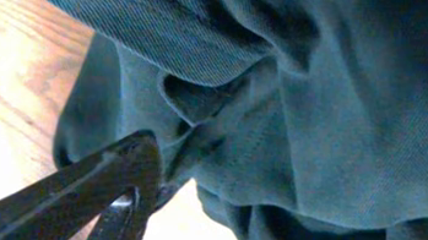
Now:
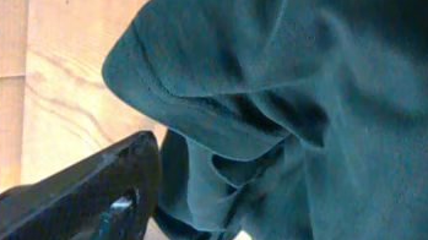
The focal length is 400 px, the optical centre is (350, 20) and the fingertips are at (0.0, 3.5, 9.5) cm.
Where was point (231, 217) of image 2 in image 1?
[174, 167]
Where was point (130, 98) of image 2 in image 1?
out of view
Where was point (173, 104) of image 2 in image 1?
out of view
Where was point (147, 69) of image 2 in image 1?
out of view
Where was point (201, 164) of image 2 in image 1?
[145, 90]
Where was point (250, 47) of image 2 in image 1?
out of view
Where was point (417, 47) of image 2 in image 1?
out of view
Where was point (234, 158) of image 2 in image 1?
[198, 81]
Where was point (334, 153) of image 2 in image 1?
[325, 79]
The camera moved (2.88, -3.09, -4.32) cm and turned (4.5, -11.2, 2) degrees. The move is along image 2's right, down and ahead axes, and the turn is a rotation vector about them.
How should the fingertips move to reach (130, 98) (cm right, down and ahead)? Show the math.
In image 1: out of view, so can't triangulate
Estimated depth ≈ 15.6 cm
Right of the camera = (x - centre x) × depth / focal length = (130 - 350) × 15.6 / 400 = -8.6 cm
Down from the camera = (y - centre y) × depth / focal length = (98 - 20) × 15.6 / 400 = 3.0 cm
From the fingertips = (right, down, depth) - fingertips = (-8.6, 3.0, 15.6) - (0.0, 3.5, 9.5) = (-8.6, -0.5, 6.1) cm
Between the fingers? no
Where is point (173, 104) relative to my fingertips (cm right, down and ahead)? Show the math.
In image 1: out of view, so can't triangulate
Estimated depth ≈ 16.0 cm
Right of the camera = (x - centre x) × depth / focal length = (173 - 350) × 16.0 / 400 = -7.1 cm
Down from the camera = (y - centre y) × depth / focal length = (104 - 20) × 16.0 / 400 = 3.4 cm
From the fingertips = (right, down, depth) - fingertips = (-7.1, 3.4, 16.0) - (0.0, 3.5, 9.5) = (-7.1, -0.1, 6.5) cm
Between the fingers? no
